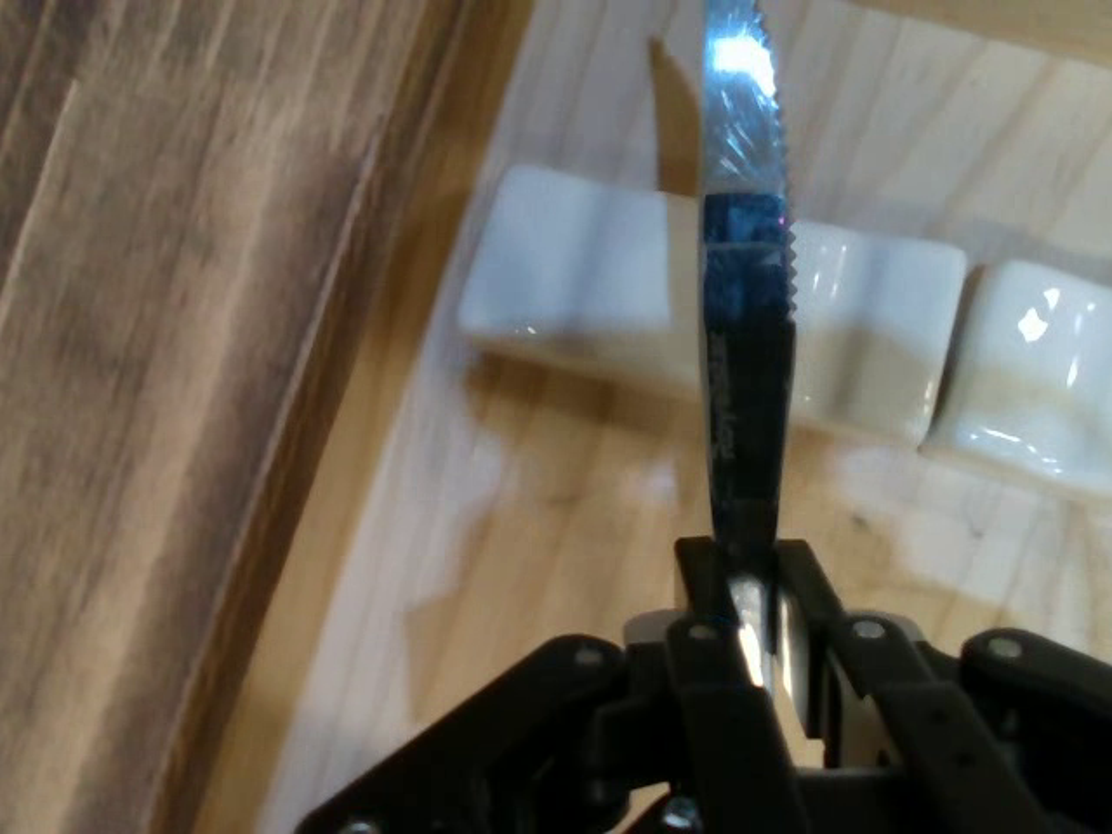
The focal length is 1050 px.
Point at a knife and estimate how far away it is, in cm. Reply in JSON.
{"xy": [747, 238], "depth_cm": 15.5}
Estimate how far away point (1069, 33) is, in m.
0.223
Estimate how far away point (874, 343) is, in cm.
22.1
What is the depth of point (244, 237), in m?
0.148
